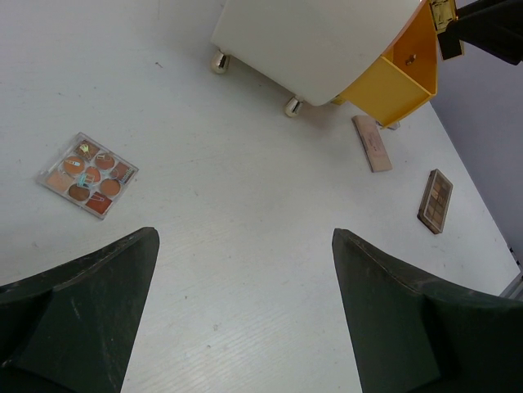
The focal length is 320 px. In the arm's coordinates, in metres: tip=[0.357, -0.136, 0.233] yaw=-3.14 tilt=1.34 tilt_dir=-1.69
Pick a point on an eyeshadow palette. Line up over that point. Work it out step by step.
Eyeshadow palette: pixel (91, 176)
Where the gripper would land: (152, 294)
Error right in the picture ≈ -0.079 m
Error up in the picture ≈ 0.110 m
Picture right, in the arm's axes = (cos(yaw), sin(yaw)) = (cos(-3.14), sin(-3.14)) = (-1.000, -0.002)
Picture up, in the arm's axes = (-sin(yaw), cos(yaw)) = (0.002, -1.000)
Move = error right × picture right + error up × picture up = -0.079 × (-1.000, -0.002) + 0.110 × (0.002, -1.000) = (0.079, -0.110) m
Goal = tip + move = (0.357, -0.136) + (0.079, -0.110) = (0.436, -0.246) m
Distance to move = √(0.079² + (-0.110)²) = 0.135 m
Lined up before moving (within 0.02 m)? 0.135 ≥ 0.02, so no
